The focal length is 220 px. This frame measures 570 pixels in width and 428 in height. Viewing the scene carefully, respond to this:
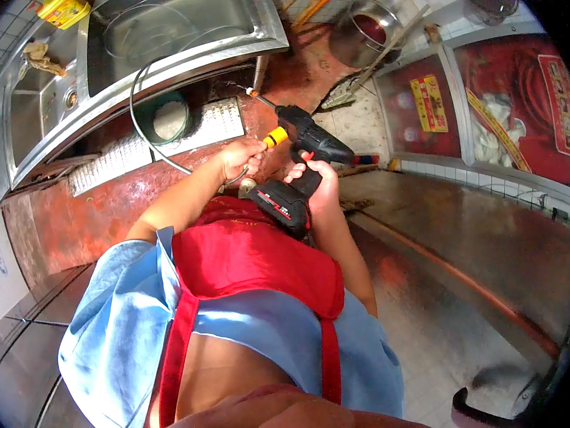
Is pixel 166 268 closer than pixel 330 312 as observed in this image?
Yes

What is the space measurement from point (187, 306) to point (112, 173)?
140.3cm

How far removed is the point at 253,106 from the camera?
1128 millimetres

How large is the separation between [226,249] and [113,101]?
542 mm

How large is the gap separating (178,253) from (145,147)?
1.206 metres

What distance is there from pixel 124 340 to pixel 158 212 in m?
0.232

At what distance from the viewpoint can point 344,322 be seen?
21.3 cm

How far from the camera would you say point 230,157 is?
416 mm

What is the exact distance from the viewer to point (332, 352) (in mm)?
182

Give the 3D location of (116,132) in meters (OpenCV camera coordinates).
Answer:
(-1.039, -0.527, 0.999)

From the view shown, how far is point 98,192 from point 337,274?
1479 mm

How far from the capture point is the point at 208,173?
15.31 inches

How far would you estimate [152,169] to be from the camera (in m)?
1.128

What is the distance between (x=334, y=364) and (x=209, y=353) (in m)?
0.119

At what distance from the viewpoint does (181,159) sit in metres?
1.131

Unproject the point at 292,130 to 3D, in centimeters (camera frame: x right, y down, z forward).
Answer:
(1.8, -18.2, 45.3)

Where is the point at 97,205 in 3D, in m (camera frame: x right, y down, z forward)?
(-1.219, -0.066, 1.040)

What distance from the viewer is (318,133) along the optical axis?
0.416 metres

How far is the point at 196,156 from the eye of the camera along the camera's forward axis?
1152mm
